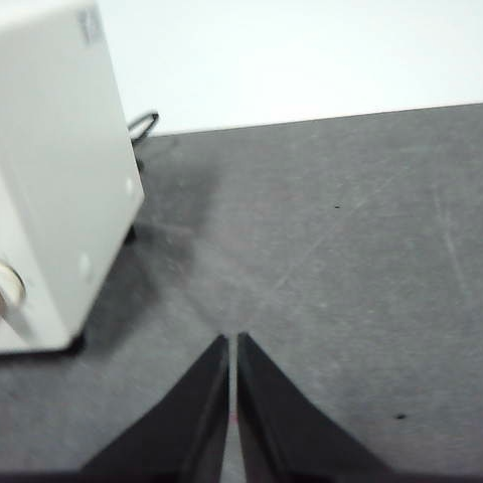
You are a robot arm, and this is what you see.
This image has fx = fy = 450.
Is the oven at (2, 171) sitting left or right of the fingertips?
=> Left.
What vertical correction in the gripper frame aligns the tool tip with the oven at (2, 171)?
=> Up by 2.4 cm.
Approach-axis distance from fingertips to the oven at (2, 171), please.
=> 11.3 cm.
